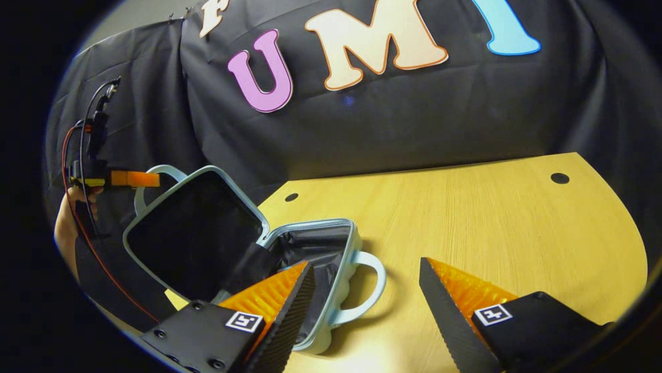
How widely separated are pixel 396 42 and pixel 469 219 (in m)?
0.58

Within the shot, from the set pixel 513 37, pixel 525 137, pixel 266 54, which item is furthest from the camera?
pixel 266 54

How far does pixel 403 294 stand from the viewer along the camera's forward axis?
315 mm

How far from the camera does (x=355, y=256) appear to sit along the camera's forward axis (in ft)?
1.25

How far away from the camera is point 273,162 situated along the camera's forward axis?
90.0 cm

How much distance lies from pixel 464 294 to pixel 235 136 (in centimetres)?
100.3

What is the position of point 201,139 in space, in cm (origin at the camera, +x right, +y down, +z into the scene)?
(-69.5, -26.4, 97.2)

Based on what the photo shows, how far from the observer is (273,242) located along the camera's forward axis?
493 millimetres

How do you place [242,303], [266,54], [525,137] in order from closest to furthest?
[242,303] → [525,137] → [266,54]

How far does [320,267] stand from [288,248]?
0.12 metres

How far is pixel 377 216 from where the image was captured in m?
0.54

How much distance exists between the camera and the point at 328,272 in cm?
41.0

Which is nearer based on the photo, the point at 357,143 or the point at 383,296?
the point at 383,296

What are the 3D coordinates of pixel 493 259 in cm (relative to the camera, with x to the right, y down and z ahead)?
(28.6, 15.9, 28.9)

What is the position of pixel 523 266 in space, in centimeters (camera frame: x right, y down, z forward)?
(32.6, 17.1, 23.9)

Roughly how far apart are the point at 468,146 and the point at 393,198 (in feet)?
0.99

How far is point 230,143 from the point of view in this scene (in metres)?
0.93

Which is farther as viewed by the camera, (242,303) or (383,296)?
(383,296)

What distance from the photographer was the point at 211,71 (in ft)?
2.45

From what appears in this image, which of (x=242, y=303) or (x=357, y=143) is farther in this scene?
(x=357, y=143)

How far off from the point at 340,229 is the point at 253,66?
722 millimetres

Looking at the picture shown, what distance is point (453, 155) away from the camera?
0.59 metres
